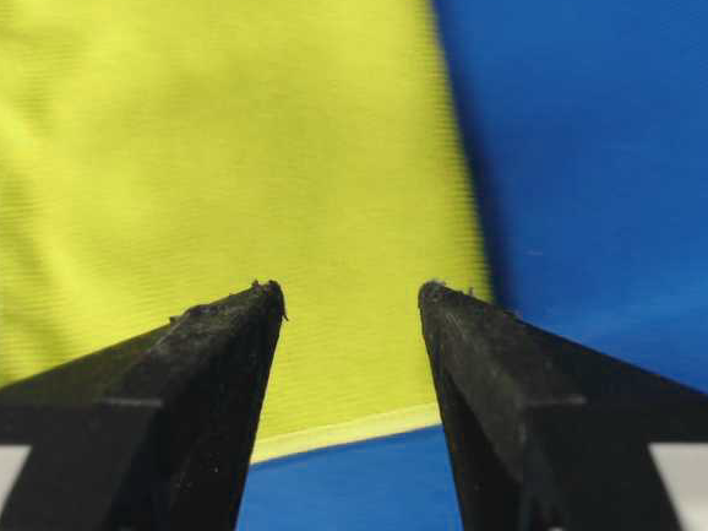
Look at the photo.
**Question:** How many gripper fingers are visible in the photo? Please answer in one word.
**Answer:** Two

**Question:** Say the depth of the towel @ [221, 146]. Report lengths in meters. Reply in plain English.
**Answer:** Looks like 0.24 metres.

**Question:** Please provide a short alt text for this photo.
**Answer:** A robot gripper is held open above a yellow cloth on a blue surface.

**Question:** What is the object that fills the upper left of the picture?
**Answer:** It is a piece of yellow fabric with a straight edge.

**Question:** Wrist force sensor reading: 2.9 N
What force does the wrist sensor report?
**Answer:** The wrist sensor reports a force of 2.9 N.

